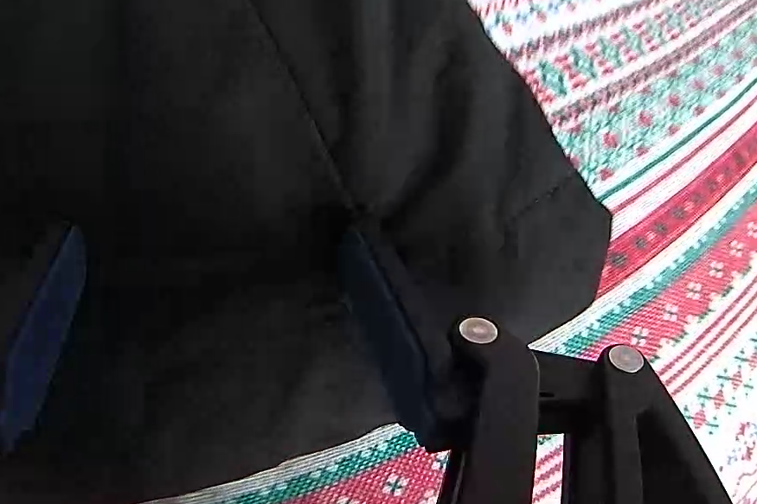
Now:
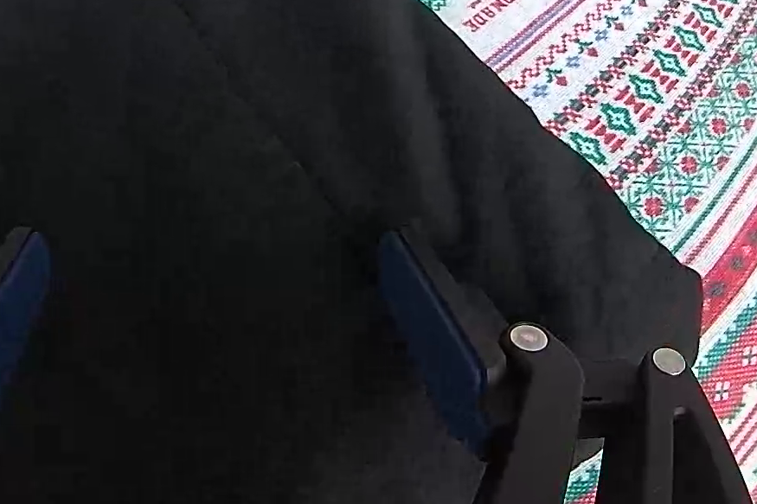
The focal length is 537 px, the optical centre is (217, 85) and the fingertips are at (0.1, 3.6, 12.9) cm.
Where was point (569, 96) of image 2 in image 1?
[511, 43]
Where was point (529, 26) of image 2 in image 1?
out of view
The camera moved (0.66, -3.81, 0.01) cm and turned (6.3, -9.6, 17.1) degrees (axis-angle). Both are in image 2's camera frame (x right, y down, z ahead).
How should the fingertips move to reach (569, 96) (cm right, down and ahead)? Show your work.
Same point in image 1: (511, 43)
Lens distortion: too large to triangulate
Depth ≈ 16.4 cm
Right of the camera ≈ 12.7 cm
Down from the camera ≈ 0.4 cm
Offset = (right, down, depth) − fingertips = (12.7, 0.4, 16.4) − (0.1, 3.6, 12.9) = (12.6, -3.2, 3.5) cm
If I closed now, would that point be between the fingertips? no
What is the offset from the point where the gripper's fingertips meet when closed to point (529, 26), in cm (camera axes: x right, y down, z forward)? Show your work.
Same point in image 1: out of view, so can't triangulate
Depth ≈ 18.6 cm
Right of the camera ≈ 12.4 cm
Down from the camera ≈ -2.3 cm
Offset = (right, down, depth) − fingertips = (12.4, -2.3, 18.6) − (0.1, 3.6, 12.9) = (12.3, -5.9, 5.7) cm
If I closed now, would that point be between the fingertips? no
